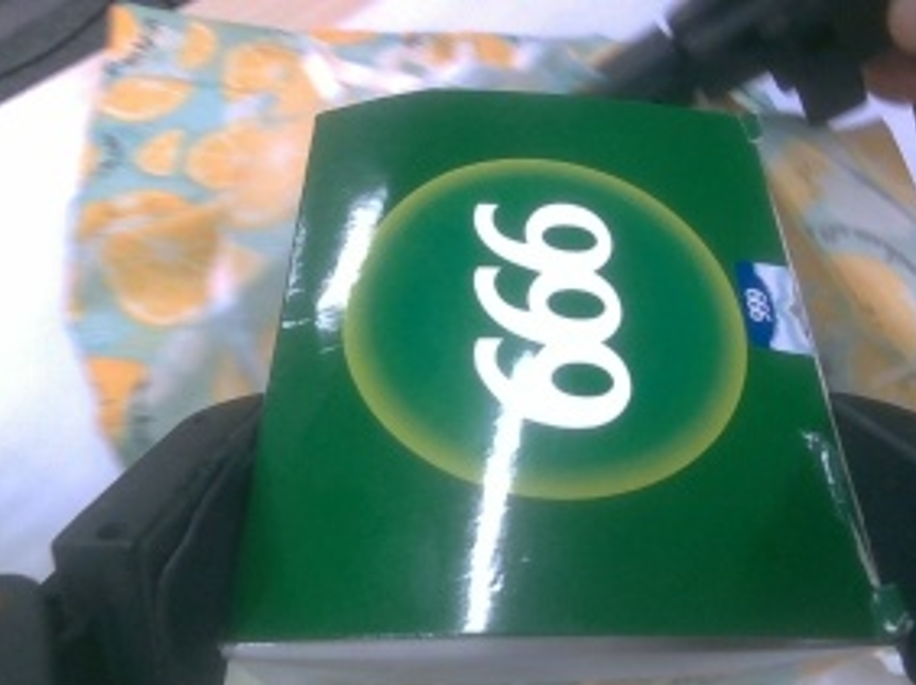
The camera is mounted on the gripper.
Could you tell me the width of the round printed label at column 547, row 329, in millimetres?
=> 47 mm, roughly.
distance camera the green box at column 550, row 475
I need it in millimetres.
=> About 73 mm from the camera.
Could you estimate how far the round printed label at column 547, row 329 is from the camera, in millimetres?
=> I'd say 82 mm.
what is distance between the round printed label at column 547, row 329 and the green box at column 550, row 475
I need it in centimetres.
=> Around 1.8 cm, point to point.
